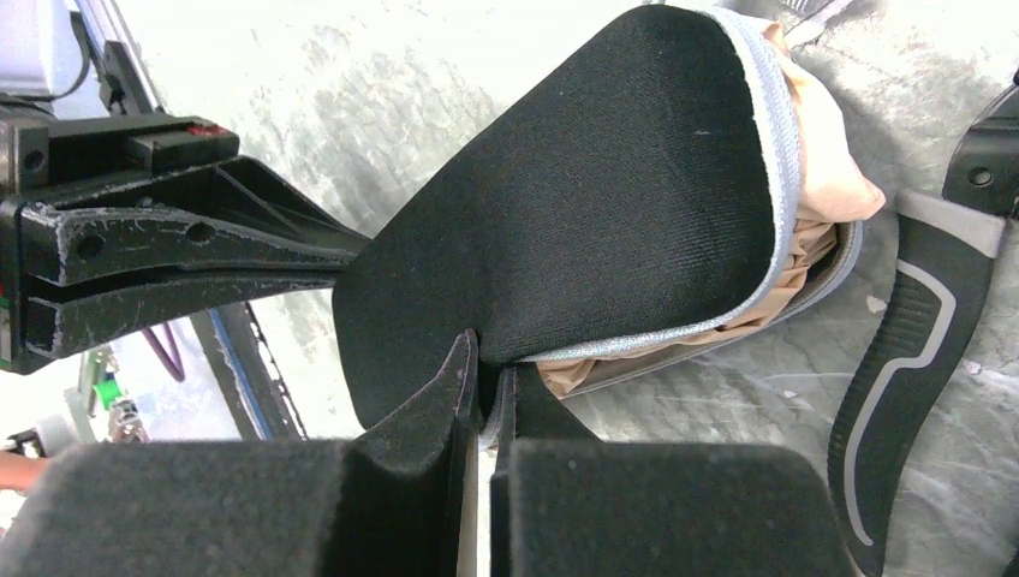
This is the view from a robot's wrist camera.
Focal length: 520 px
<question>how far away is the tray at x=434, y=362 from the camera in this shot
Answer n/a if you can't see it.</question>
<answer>n/a</answer>
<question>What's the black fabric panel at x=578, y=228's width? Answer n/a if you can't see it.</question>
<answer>The black fabric panel at x=578, y=228 measures 0.066 m across.</answer>
